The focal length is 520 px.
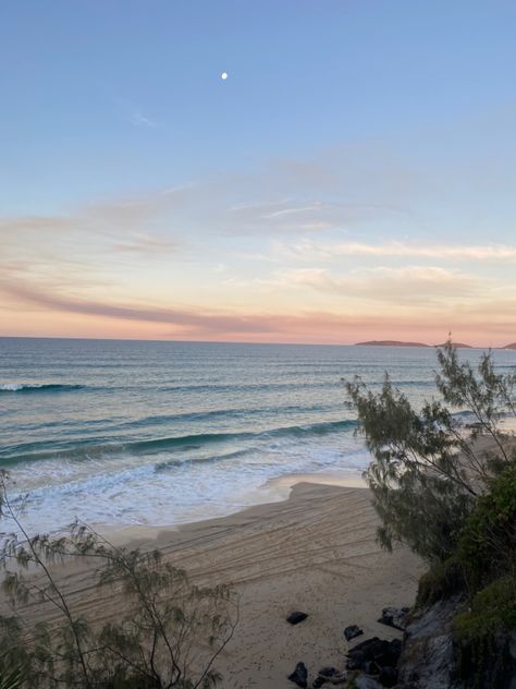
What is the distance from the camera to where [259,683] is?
26.7 ft

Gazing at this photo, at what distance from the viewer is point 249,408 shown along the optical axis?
140ft

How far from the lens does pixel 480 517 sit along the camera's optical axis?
7.38 meters

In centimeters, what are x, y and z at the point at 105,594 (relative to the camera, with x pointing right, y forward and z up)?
(-331, 1121, -541)

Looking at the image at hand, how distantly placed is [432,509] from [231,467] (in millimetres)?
15313

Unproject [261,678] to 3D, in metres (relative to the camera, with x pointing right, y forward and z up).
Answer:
(0.06, 8.27, -5.32)

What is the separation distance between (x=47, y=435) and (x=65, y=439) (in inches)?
75.3

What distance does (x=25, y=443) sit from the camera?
27.4 m

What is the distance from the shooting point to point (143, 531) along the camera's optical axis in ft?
51.3

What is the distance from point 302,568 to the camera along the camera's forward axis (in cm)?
1290

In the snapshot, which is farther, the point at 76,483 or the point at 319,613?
the point at 76,483

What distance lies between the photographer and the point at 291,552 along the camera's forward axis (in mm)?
14141

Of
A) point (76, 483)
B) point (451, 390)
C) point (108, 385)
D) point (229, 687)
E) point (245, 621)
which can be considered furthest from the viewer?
point (108, 385)

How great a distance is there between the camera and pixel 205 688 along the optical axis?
21.6ft

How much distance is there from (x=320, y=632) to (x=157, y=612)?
4.24 metres

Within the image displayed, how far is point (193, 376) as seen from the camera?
71125mm

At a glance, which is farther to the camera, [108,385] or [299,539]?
[108,385]

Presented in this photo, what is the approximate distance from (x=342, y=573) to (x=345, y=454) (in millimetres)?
15619

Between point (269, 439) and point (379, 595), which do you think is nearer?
point (379, 595)

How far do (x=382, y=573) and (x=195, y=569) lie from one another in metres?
4.59

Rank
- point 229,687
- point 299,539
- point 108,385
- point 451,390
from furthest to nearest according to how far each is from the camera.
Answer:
point 108,385 → point 299,539 → point 451,390 → point 229,687

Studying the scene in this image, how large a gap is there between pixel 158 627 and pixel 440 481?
6.36m

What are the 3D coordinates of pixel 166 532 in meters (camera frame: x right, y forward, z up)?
(-2.77, 15.60, -5.65)
